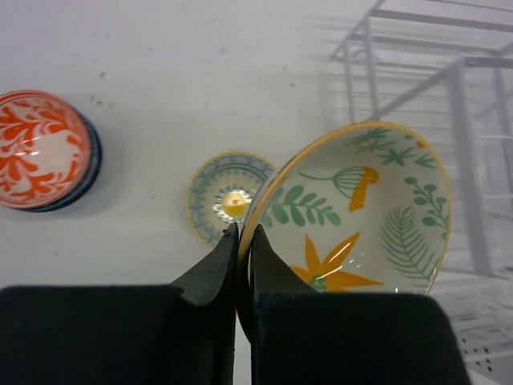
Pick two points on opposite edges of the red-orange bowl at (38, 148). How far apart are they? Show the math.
True size: about 11.4 cm
Edge pixels: (50, 94), (50, 209)
Size in the image = 209 - 94 = 115 px
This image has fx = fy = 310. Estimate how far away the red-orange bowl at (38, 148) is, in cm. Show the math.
Distance = focal length * true size / size in the image = 310 * 11.4 / 115 = 30.7 cm
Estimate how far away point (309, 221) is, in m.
0.18
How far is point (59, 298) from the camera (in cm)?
3.5
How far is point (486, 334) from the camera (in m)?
0.42
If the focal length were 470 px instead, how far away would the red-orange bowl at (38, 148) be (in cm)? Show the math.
Distance = focal length * true size / size in the image = 470 * 11.4 / 115 = 46.6 cm
